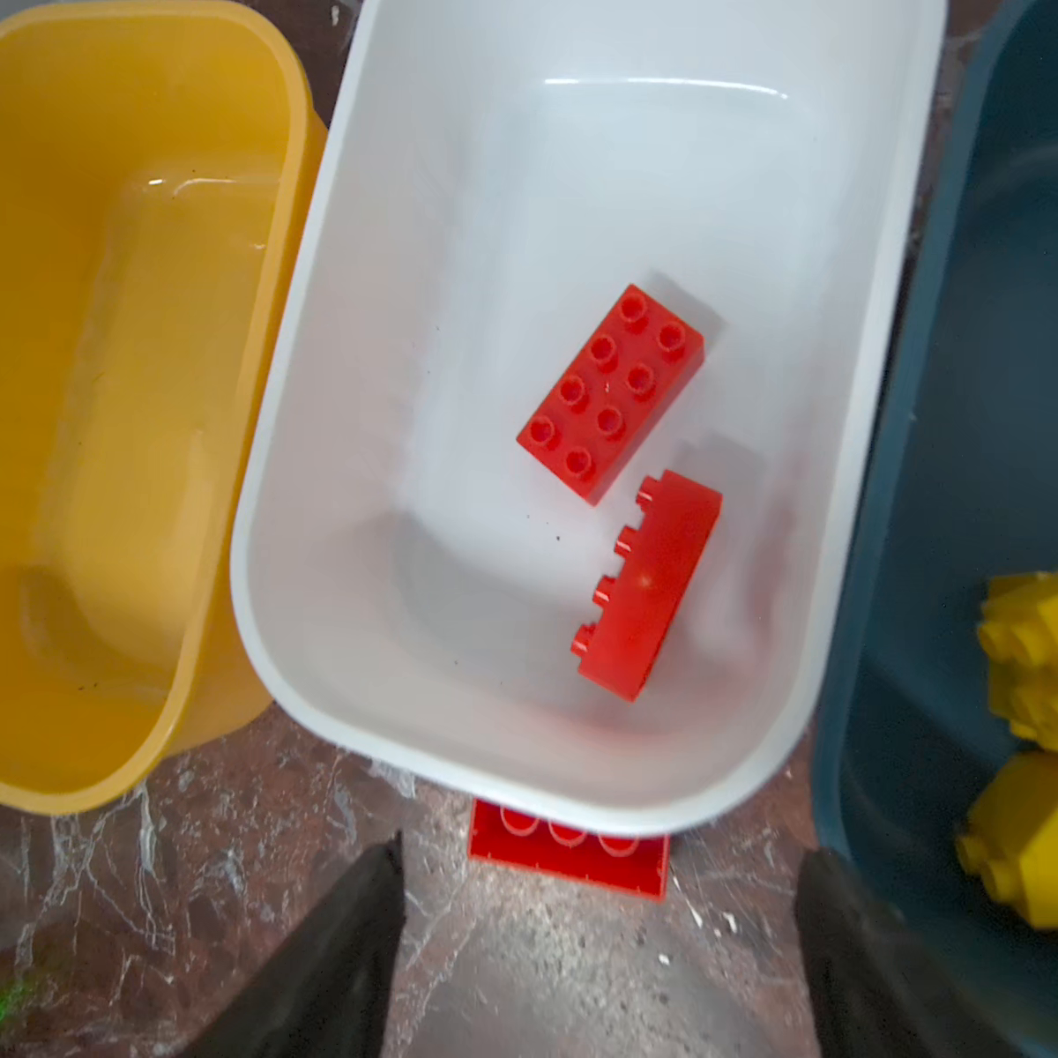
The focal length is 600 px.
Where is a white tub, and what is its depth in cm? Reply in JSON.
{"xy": [409, 274], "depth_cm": 21.1}
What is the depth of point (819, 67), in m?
0.195
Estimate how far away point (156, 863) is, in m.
0.242
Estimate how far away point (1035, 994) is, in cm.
13.9
